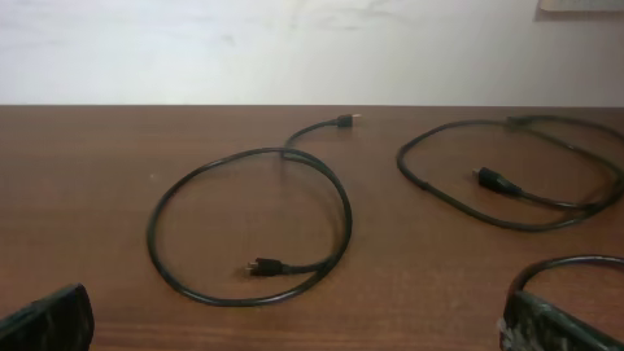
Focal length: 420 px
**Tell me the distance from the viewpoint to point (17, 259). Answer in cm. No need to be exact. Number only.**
34

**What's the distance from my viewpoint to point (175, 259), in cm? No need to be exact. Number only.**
35

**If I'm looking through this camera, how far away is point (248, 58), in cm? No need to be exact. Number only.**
58

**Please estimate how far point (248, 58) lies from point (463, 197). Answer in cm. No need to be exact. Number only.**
34

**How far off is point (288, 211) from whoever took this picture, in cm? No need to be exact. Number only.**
41

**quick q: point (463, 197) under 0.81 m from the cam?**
yes

